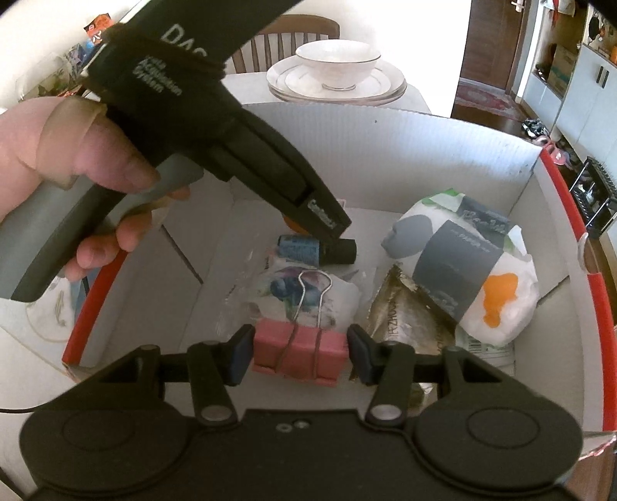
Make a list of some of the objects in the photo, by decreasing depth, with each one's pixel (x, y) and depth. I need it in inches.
1. wooden chair: [305, 24]; 30.2 in
2. white plate: [299, 80]; 14.4 in
3. white plate: [277, 76]; 14.3 in
4. white bowl: [338, 64]; 11.4 in
5. white cardboard box: [382, 162]; 8.5 in
6. clear plastic bag: [267, 285]; 7.2 in
7. white wrapped package: [277, 291]; 7.0 in
8. gold foil packet: [400, 311]; 7.0 in
9. white wrapped package: [468, 257]; 6.0 in

